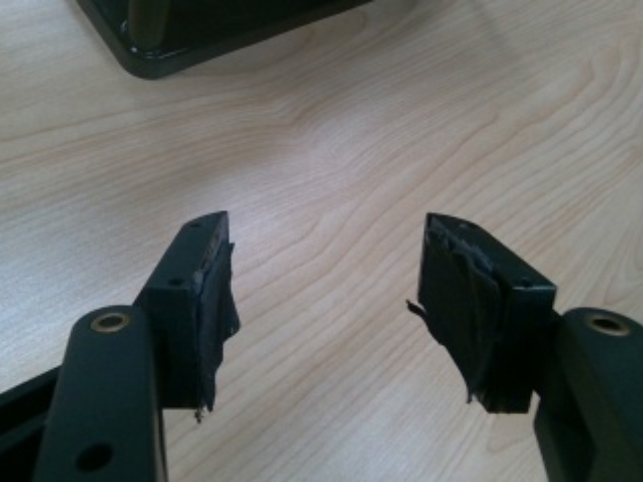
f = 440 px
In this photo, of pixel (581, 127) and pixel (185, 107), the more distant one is pixel (581, 127).
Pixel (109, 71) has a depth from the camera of 0.18 m.
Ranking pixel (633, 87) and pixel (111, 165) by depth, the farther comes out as pixel (633, 87).
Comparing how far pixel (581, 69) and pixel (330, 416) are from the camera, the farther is pixel (581, 69).
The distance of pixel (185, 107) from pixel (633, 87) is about 0.37 m.
